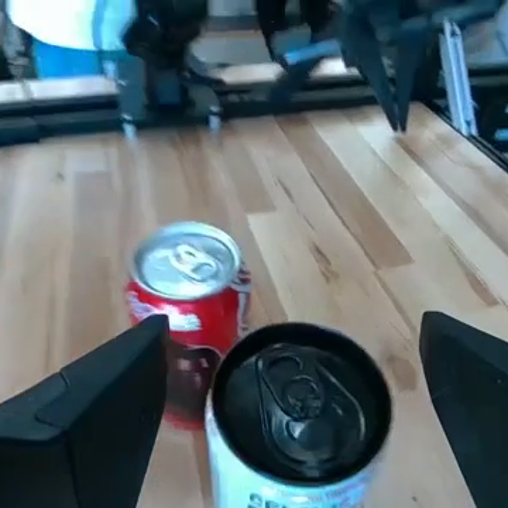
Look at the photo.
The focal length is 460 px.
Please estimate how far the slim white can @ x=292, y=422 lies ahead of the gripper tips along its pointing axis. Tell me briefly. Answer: 0.6 centimeters more.
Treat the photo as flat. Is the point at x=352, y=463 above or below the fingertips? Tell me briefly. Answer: In the photo, the point at x=352, y=463 is below the fingertips.
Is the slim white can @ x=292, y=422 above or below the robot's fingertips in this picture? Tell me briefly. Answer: In the picture, the slim white can @ x=292, y=422 is below the robot's fingertips.
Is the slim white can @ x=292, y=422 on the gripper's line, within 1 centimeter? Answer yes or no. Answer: no
